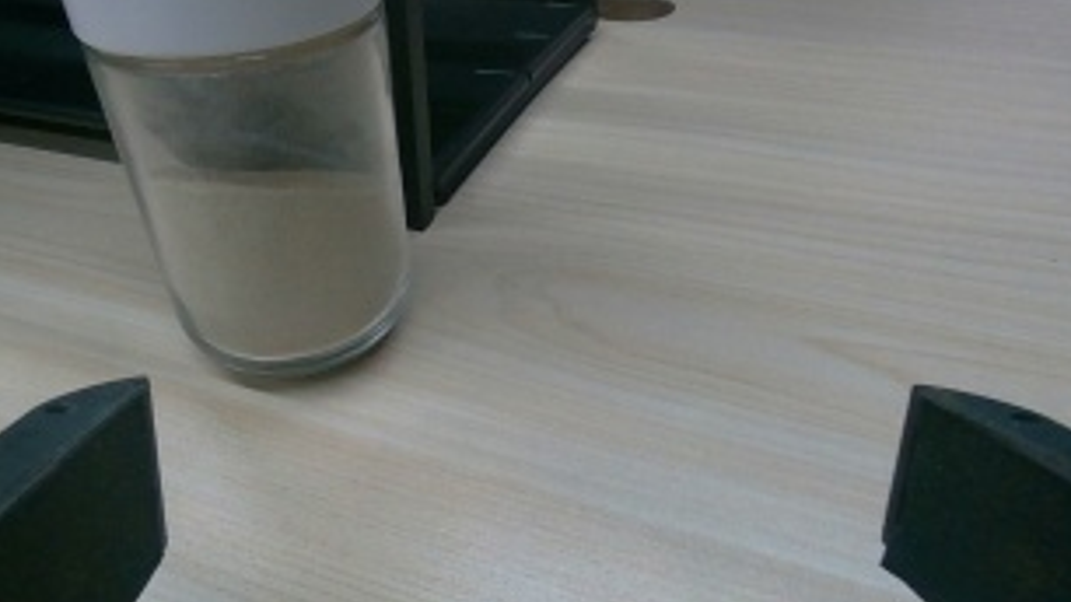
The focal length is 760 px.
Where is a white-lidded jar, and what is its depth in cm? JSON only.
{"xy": [225, 22], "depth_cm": 14.0}
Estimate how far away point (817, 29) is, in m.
0.392
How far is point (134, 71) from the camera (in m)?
0.147
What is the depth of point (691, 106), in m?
0.323
